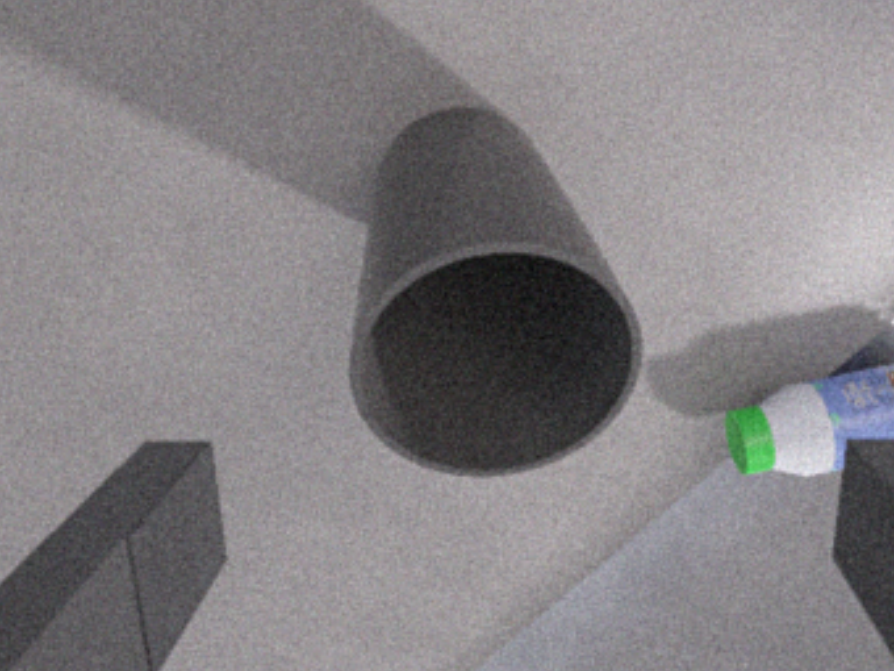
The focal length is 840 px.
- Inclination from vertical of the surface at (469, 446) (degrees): 3°
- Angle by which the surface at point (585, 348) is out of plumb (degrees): 4°
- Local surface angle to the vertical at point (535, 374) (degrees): 4°
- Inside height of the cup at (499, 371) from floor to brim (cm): 10.5cm
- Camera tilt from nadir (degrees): 36°
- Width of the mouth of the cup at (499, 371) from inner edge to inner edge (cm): 7.4cm
